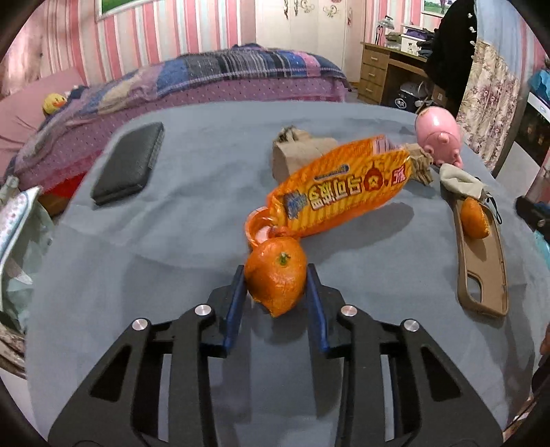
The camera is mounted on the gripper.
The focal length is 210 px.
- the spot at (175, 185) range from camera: 19.6 cm.
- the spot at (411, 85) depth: 153.2 cm.
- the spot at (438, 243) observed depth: 15.0 cm.
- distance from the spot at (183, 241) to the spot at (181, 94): 93.0 cm.
